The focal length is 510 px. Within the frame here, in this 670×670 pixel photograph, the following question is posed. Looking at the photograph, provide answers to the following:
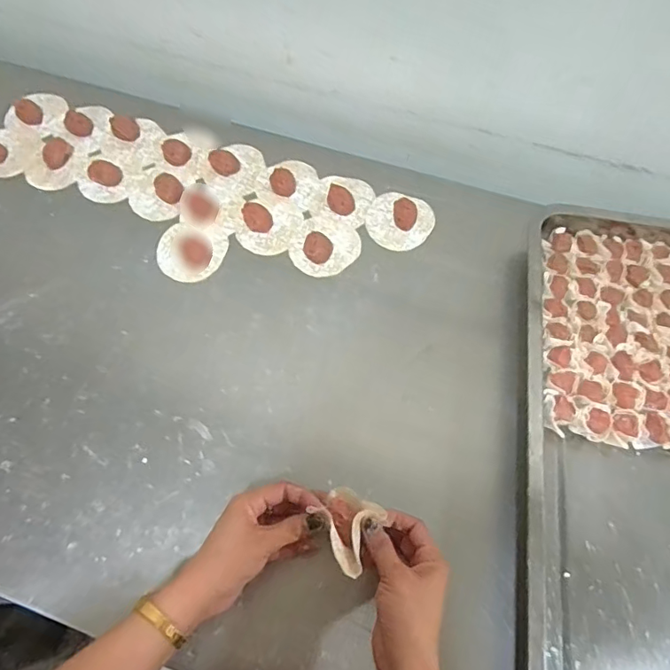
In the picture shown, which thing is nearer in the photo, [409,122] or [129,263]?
[129,263]

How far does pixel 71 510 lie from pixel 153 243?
310 millimetres

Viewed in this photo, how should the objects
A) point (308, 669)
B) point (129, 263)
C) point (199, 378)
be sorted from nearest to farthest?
point (308, 669) → point (199, 378) → point (129, 263)

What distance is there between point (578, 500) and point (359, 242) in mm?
363

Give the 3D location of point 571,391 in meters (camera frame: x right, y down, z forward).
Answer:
(0.235, 0.056, 0.514)

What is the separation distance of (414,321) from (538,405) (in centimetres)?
16.0

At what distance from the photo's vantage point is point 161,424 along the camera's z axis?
52.9cm

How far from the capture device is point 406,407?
1.781 ft

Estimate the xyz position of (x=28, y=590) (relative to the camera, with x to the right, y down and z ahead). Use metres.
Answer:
(-0.276, 0.230, 0.461)

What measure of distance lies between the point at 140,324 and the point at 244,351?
125mm

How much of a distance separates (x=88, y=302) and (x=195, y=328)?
0.435 feet

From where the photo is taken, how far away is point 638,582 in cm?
46.7

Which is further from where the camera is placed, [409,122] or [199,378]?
[409,122]

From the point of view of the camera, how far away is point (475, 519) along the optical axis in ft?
1.63

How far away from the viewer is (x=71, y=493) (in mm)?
498

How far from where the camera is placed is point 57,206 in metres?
0.64

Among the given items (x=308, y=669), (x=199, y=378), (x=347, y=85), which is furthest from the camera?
(x=347, y=85)

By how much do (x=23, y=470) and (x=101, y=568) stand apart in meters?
0.13

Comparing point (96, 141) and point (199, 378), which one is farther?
point (96, 141)

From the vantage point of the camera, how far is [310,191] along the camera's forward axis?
2.141 ft

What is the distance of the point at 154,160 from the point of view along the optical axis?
67.1cm

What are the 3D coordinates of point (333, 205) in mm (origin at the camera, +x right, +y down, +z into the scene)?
(-2, -157, 624)

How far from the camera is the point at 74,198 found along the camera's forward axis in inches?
25.27
